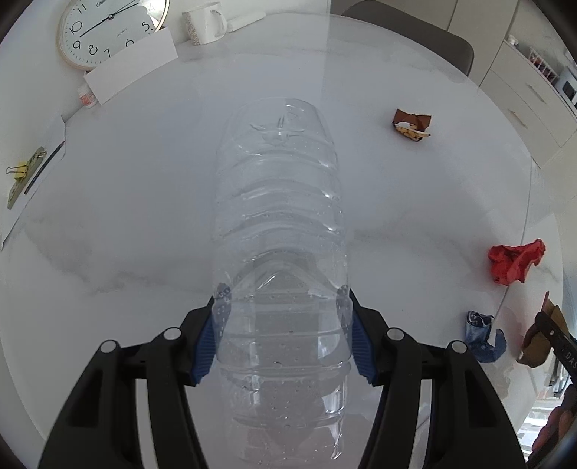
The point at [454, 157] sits 23.5 cm from the camera.
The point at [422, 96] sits 28.4 cm from the camera.
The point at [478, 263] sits 18.3 cm from the camera.
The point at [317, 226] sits 8.6 cm from the camera.
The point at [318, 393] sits 7.2 cm from the camera.
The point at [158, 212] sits 19.9 cm from the camera.
